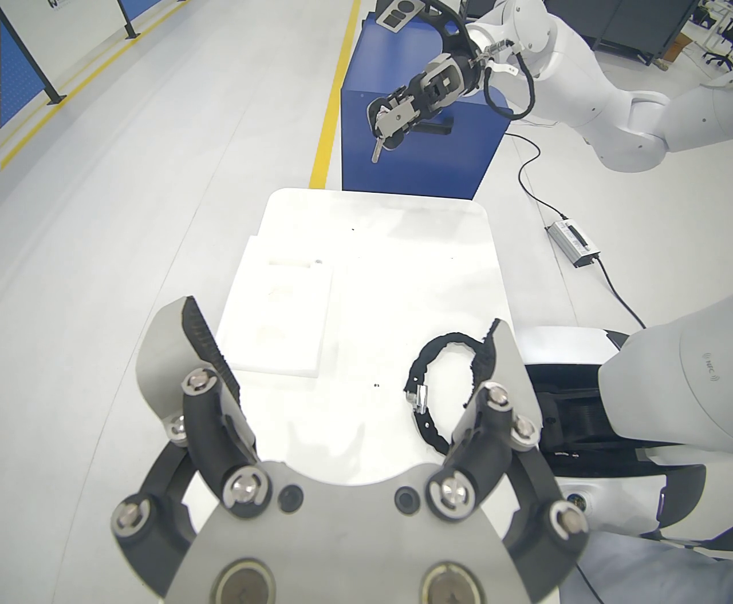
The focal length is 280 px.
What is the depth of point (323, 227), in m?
0.70
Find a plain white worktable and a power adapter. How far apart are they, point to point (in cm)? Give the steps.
Plain white worktable: at (416, 265), depth ≈ 65.3 cm
Power adapter: at (579, 248), depth ≈ 140.7 cm
Difference across the image ≈ 108.5 cm
Depth difference = 140.7 - 65.3 = 75.4 cm
Straight-line distance = sqrt(difference across the image^2 + depth difference^2) = sqrt(108.5^2 + 75.4^2) = 132.1 cm
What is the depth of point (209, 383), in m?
0.09
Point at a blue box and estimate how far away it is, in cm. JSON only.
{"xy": [428, 164], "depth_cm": 73.8}
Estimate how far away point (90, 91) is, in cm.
227.0
